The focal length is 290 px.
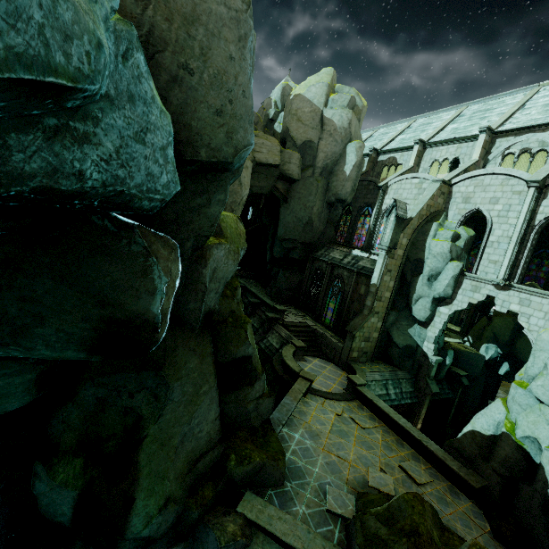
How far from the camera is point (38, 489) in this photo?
278 inches

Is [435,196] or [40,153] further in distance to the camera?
[435,196]

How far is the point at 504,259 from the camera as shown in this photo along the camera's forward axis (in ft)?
58.3

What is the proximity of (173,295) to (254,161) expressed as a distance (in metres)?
20.2

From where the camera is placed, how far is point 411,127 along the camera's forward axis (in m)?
33.6

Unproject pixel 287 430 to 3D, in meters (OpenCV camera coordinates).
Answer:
(0.62, 7.30, 13.45)

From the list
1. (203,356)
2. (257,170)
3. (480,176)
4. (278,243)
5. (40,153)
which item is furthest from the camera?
(278,243)

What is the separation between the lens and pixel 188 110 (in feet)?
18.1

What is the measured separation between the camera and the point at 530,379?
1253 centimetres

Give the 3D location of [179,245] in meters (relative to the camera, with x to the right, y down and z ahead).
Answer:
(-2.49, -0.75, 7.48)

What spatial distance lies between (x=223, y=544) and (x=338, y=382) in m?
13.0

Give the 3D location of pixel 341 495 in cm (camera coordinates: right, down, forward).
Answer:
(243, 805, 1049)

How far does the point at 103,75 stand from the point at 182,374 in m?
8.07

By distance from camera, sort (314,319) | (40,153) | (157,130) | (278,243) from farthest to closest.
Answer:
(278,243), (314,319), (157,130), (40,153)

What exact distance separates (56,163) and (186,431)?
334 inches

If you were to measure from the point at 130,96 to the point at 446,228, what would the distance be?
23306 millimetres

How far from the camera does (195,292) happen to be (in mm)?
9049

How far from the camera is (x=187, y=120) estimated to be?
561cm

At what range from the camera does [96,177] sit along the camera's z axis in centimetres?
332

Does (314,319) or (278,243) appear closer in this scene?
(314,319)

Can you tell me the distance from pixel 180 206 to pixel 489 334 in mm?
33937

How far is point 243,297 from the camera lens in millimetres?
31842

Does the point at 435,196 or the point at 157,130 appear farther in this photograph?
the point at 435,196
